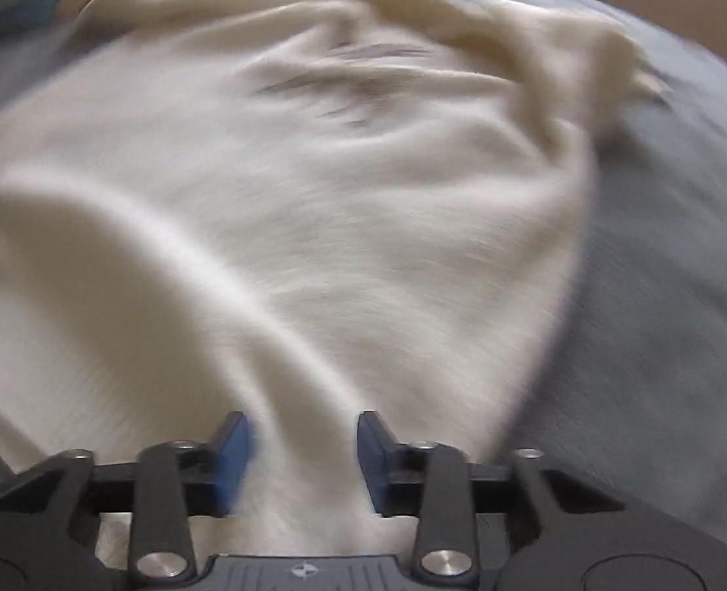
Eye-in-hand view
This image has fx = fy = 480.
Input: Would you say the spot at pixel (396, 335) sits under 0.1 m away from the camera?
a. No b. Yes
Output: a
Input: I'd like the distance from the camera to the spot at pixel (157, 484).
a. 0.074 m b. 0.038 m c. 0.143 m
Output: a
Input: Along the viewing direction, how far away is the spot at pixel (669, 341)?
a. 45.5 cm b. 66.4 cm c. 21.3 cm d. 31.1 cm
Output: c
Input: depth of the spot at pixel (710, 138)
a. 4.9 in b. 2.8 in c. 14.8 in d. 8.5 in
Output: c
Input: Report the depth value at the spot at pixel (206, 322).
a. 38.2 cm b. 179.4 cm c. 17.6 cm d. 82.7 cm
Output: c
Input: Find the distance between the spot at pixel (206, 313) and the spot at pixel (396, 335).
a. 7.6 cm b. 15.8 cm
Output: a
